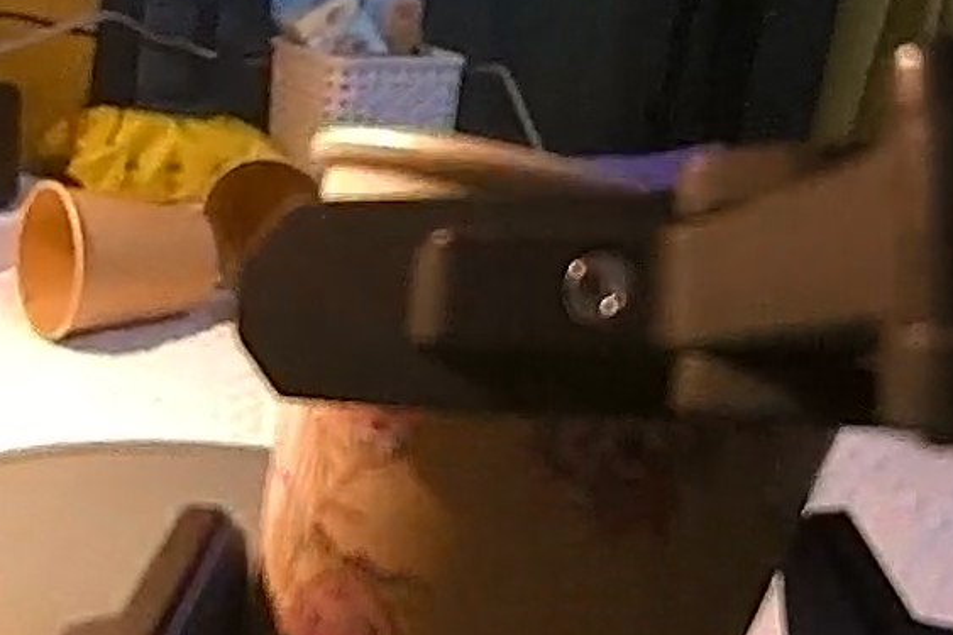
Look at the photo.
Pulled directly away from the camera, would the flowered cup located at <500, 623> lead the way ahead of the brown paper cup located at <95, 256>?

no

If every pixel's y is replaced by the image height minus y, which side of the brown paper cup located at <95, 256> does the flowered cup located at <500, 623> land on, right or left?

right

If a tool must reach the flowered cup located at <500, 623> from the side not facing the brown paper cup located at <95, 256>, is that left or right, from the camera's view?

right

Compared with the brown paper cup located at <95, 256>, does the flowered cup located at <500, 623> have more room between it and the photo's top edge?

yes

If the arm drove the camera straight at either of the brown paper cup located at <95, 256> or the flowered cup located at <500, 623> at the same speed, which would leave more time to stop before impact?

the brown paper cup

